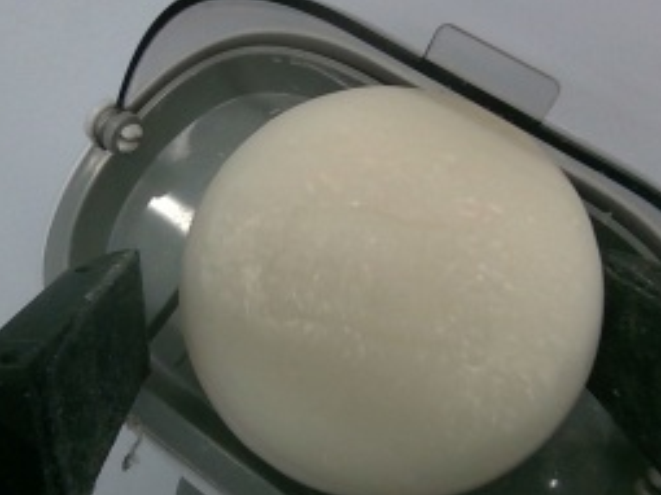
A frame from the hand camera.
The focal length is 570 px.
I'd like the distance from the camera to the spot at (607, 60). Answer: approximately 5.9 inches
Work out how far the spot at (535, 63) is from the camera's viewpoint. Answer: approximately 6.1 inches
From the camera, how far is the spot at (14, 294)? Answer: approximately 6.7 inches
